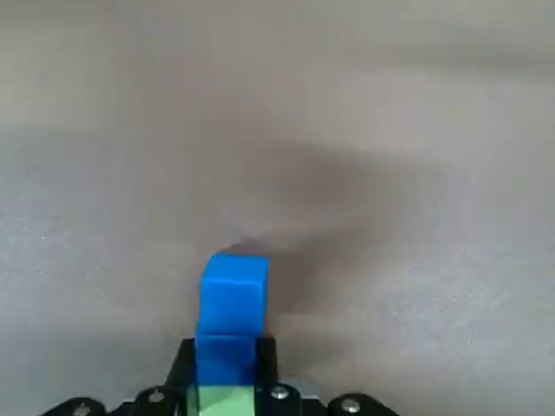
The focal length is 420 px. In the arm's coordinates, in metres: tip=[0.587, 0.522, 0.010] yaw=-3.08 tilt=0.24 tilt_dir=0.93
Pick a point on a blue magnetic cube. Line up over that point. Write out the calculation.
Blue magnetic cube: at (233, 285)
Where the gripper would land: (231, 356)
Gap right in the picture ~ 0.005 m
Gap up in the picture ~ 0.039 m
Picture right, in the arm's axes = (cos(yaw), sin(yaw)) = (cos(-3.08), sin(-3.08)) = (-0.998, -0.062)
Picture up, in the arm's axes = (-sin(yaw), cos(yaw)) = (0.062, -0.998)
Move = gap right * picture right + gap up * picture up = 0.005 * (-0.998, -0.062) + 0.039 * (0.062, -0.998) = (-0.003, -0.039) m
Goal = tip + move = (0.587, 0.522) + (-0.003, -0.039) = (0.584, 0.483) m
Length of the move = sqrt((-0.003)**2 + (-0.039)**2) = 0.039 m
Lined up already (within 0.02 m)? 0.039 >= 0.02, so no
